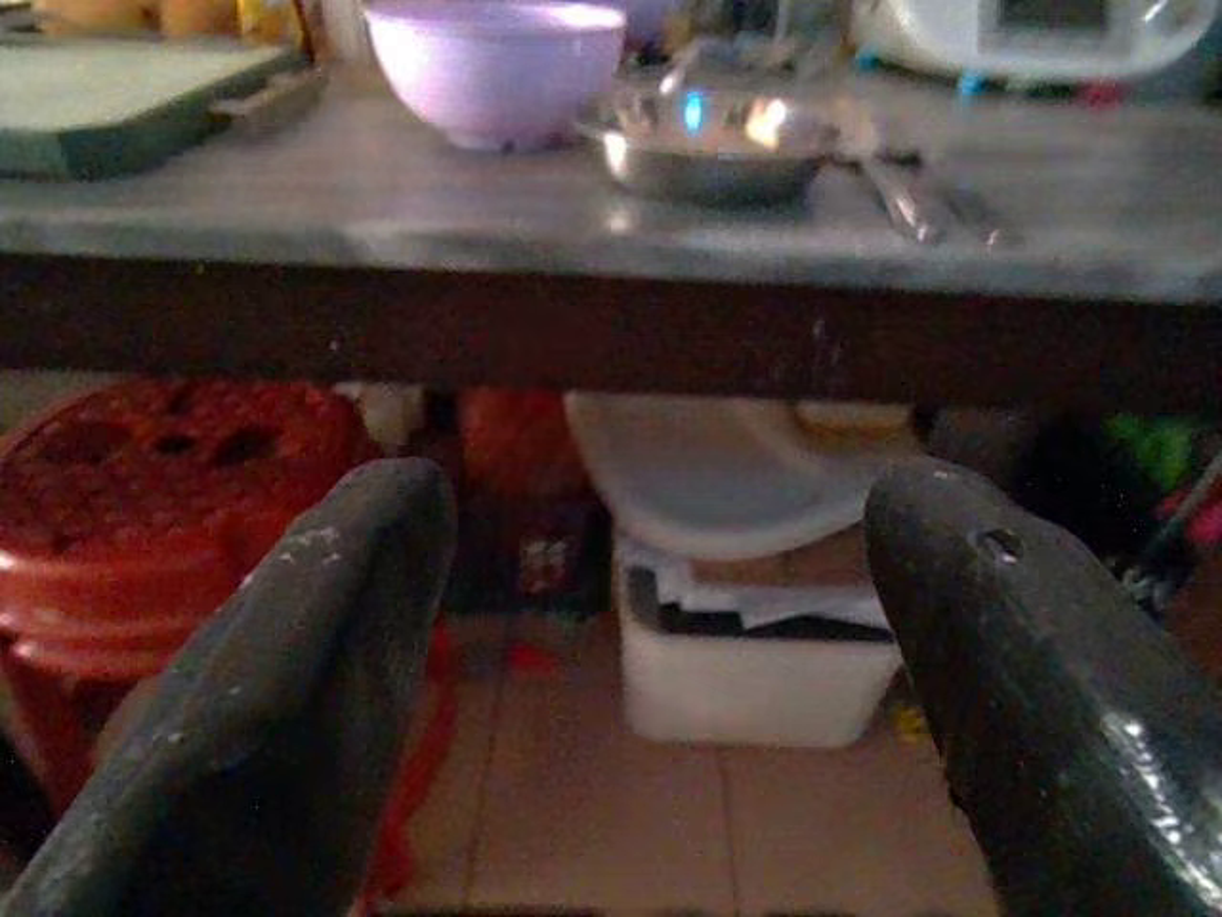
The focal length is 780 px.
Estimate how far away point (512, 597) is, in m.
1.04
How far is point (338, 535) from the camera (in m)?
0.07
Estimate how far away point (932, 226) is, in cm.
34.7
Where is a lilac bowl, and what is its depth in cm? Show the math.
Location: (493, 67)
Edges: (384, 75), (613, 75)
Apparent size = 613 - 384 = 229 px
Actual size ≈ 11.8 cm
Distance = focal length × actual size / apparent size = 780 × 11.8 / 229 = 40.2 cm
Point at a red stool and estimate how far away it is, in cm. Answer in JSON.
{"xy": [151, 516], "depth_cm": 51.9}
